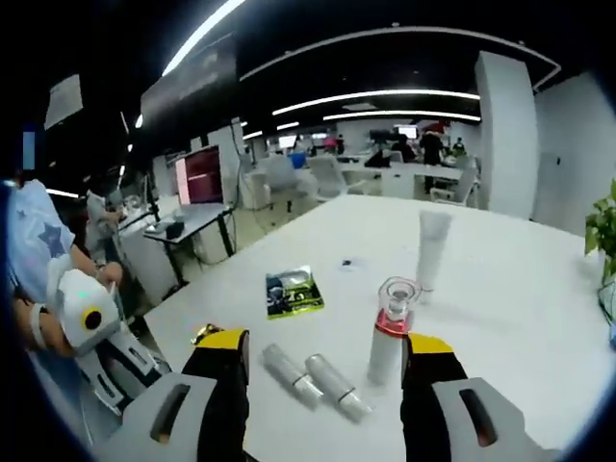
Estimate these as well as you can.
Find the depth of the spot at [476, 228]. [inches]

approx. 25.2in

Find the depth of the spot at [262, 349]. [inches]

approx. 12.0in

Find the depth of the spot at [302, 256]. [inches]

approx. 22.9in

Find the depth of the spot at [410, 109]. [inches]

approx. 153.2in

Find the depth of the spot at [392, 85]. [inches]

approx. 130.1in

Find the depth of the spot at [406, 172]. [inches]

approx. 83.1in

